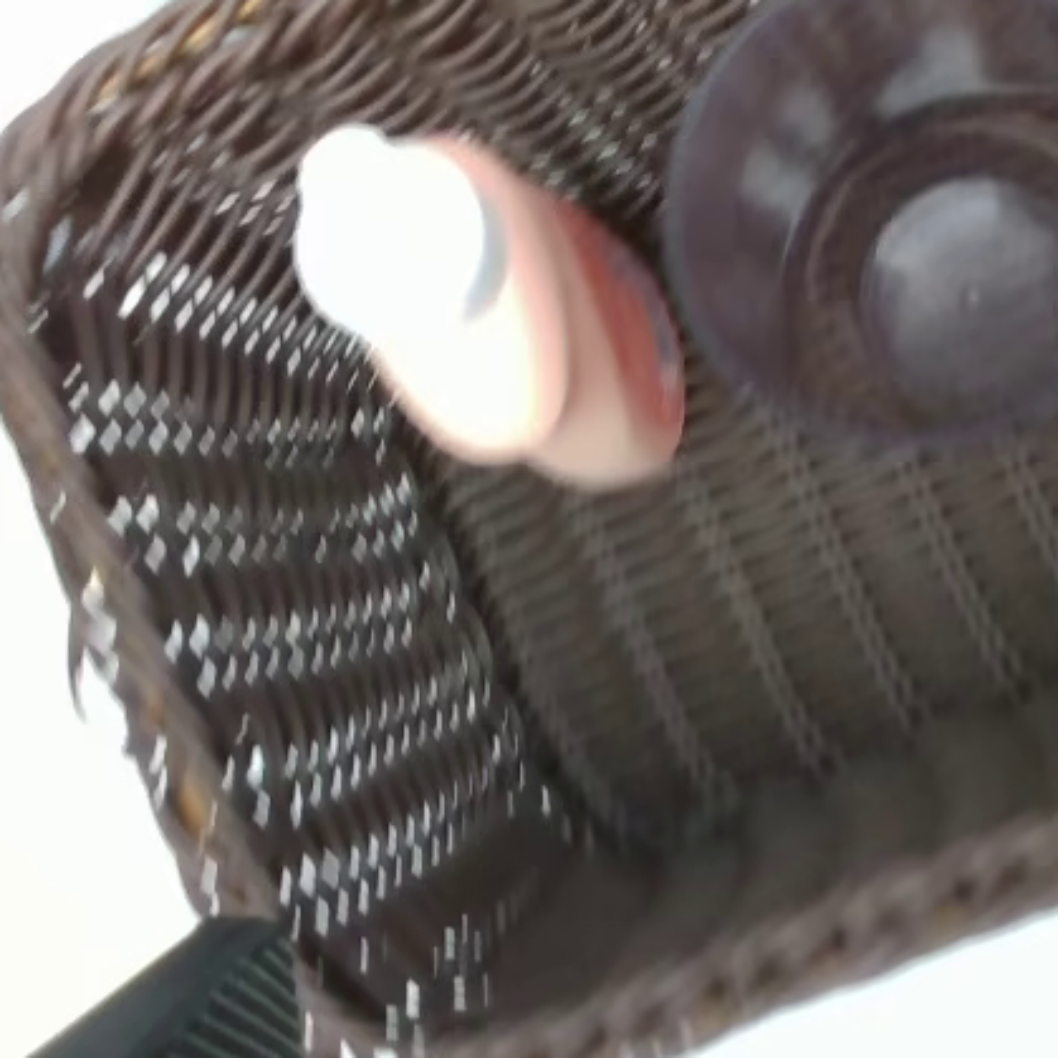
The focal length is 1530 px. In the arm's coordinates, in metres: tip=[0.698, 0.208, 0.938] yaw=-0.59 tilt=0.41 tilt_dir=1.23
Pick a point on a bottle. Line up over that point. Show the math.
Bottle: at (518, 332)
Spot straight below the gripper: (860, 725)
Offset right in the image ~ -0.052 m
Offset up in the image ~ 0.071 m
Image right, in the arm's axes = (cos(yaw), sin(yaw)) = (cos(-0.59), sin(-0.59)) = (0.831, -0.556)
Image up, in the arm's axes = (-sin(yaw), cos(yaw)) = (0.556, 0.831)
Move = offset right * image right + offset up * image up = -0.052 * (0.831, -0.556) + 0.071 * (0.556, 0.831) = (-0.004, 0.088) m
New position = tip + move = (0.698, 0.208) + (-0.004, 0.088) = (0.694, 0.296) m
Length of the move = sqrt((-0.004)**2 + 0.088**2) = 0.088 m
Lined up to begin with (within 0.02 m)? 0.088 >= 0.02, so no
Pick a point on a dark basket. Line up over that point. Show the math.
Dark basket: at (587, 784)
Spot straight below the gripper: (860, 725)
Offset right in the image ~ -0.061 m
Offset up in the image ~ -0.013 m
Image right, in the arm's axes = (cos(yaw), sin(yaw)) = (cos(-0.59), sin(-0.59)) = (0.831, -0.556)
Image up, in the arm's axes = (-sin(yaw), cos(yaw)) = (0.556, 0.831)
Move = offset right * image right + offset up * image up = -0.061 * (0.831, -0.556) + (-0.013) * (0.556, 0.831) = (-0.058, 0.023) m
New position = tip + move = (0.698, 0.208) + (-0.058, 0.023) = (0.640, 0.231) m
Length of the move = sqrt((-0.058)**2 + 0.023**2) = 0.062 m
Lined up to begin with (within 0.02 m)? 0.062 >= 0.02, so no
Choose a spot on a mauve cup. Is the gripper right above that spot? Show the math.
Mauve cup: at (912, 198)
Spot straight below the gripper: (860, 725)
Offset right in the image ~ 0.012 m
Offset up in the image ~ 0.110 m
Image right, in the arm's axes = (cos(yaw), sin(yaw)) = (cos(-0.59), sin(-0.59)) = (0.831, -0.556)
Image up, in the arm's axes = (-sin(yaw), cos(yaw)) = (0.556, 0.831)
Move = offset right * image right + offset up * image up = 0.012 * (0.831, -0.556) + 0.110 * (0.556, 0.831) = (0.071, 0.085) m
New position = tip + move = (0.698, 0.208) + (0.071, 0.085) = (0.769, 0.293) m
Length of the move = sqrt(0.071**2 + 0.085**2) = 0.111 m
Lined up (within 0.02 m)? 0.111 >= 0.02, so no
